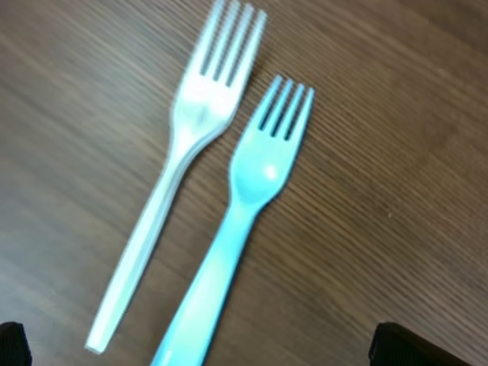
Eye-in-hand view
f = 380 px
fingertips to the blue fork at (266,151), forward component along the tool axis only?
around 9.2 centimetres
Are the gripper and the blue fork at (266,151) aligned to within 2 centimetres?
no
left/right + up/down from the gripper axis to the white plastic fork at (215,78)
0.6 centimetres to the right, then 4.8 centimetres up
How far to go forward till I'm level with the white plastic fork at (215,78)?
around 11.1 centimetres
